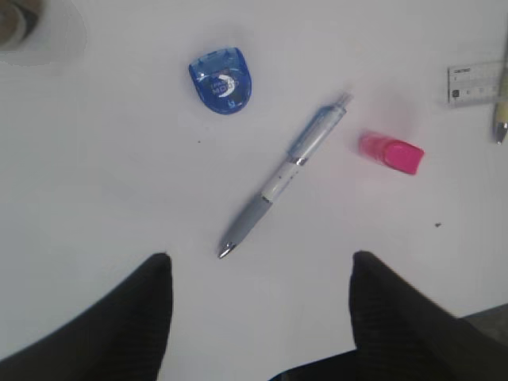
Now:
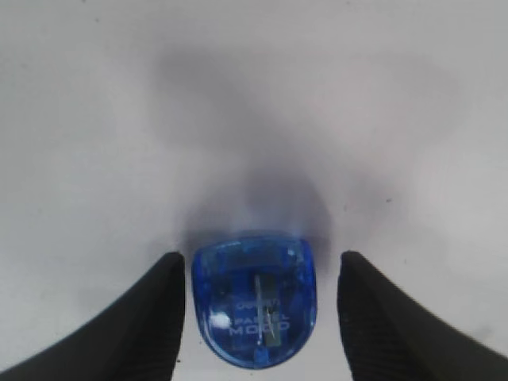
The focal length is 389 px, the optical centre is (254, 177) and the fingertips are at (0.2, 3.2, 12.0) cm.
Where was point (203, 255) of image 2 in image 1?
[192, 64]
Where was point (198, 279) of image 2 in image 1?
[193, 75]
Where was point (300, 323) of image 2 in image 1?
[244, 83]
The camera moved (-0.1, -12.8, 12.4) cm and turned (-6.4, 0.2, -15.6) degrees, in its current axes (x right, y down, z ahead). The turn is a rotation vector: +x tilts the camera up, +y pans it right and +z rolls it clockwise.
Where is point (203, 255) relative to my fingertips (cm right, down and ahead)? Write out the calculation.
In image 1: (192, 64)
Lens distortion: small
Without the rotation = (192, 64) rotated by (6.4, -0.2, 15.6) degrees = (228, 2)
Parallax in y = 2 − 255 = -253 px
Pixels from centre = 2 − 177 = -175 px
Depth = (focal length × move down − pixels from centre × move ahead) ÷ parallax = (389 × (-12.8) − (-175) × 12.4) ÷ (-253) = (-4979.2 − (-2170)) ÷ (-253) = -2809.2 ÷ (-253) = 11.1 cm
Right of the camera = (x − centre x) × depth ÷ focal length = (203 − 254) × 11.1 ÷ 389 = -1.5 cm
Down from the camera = (y − centre y) × depth ÷ focal length = (255 − 177) × 11.1 ÷ 389 = 2.2 cm
Offset = (right, down, depth) − fingertips = (-1.5, 2.2, 11.1) − (0.2, 3.2, 12.0) = (-1.7, -1.0, -0.9) cm
Between the fingers? maybe
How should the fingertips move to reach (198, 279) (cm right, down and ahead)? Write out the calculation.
In image 1: (193, 75)
Lens distortion: small
Without the rotation = (193, 75) rotated by (6.4, -0.2, 15.6) degrees = (226, 14)
Parallax in y = 14 − 279 = -265 px
Pixels from centre = 14 − 177 = -163 px
Depth = (focal length × move down − pixels from centre × move ahead) ÷ parallax = (389 × (-12.8) − (-163) × 12.4) ÷ (-265) = (-4979.2 − (-2021.2)) ÷ (-265) = -2958 ÷ (-265) = 11.2 cm
Right of the camera = (x − centre x) × depth ÷ focal length = (198 − 254) × 11.2 ÷ 389 = -1.6 cm
Down from the camera = (y − centre y) × depth ÷ focal length = (279 − 177) × 11.2 ÷ 389 = 2.9 cm
Offset = (right, down, depth) − fingertips = (-1.6, 2.9, 11.2) − (0.2, 3.2, 12.0) = (-1.8, -0.3, -0.8) cm
Between the fingers? yes
